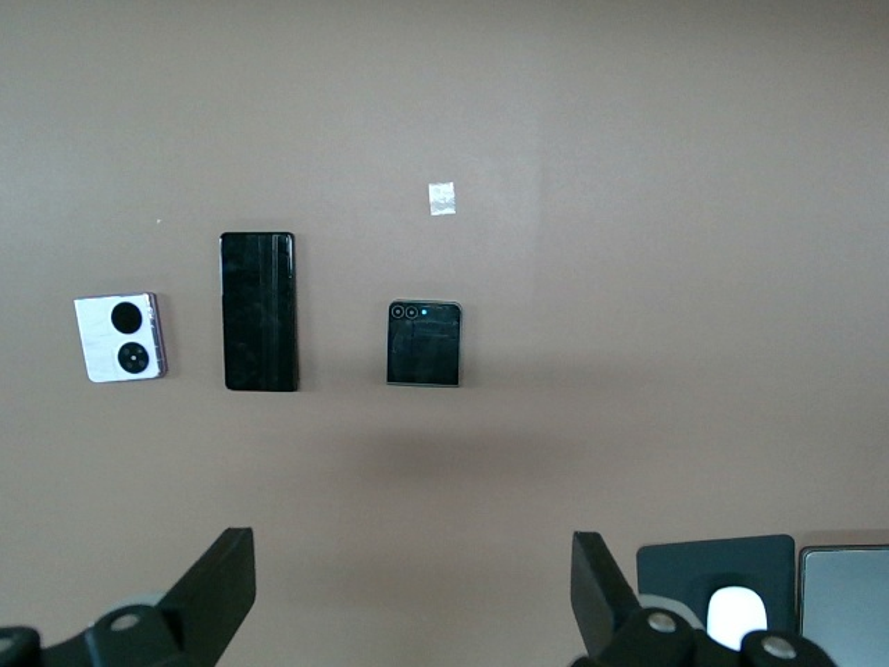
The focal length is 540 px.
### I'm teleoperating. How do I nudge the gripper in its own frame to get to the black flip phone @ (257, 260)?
Go 17.6cm left, 10.7cm up and 36.7cm forward.

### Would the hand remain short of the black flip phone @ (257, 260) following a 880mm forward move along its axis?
no

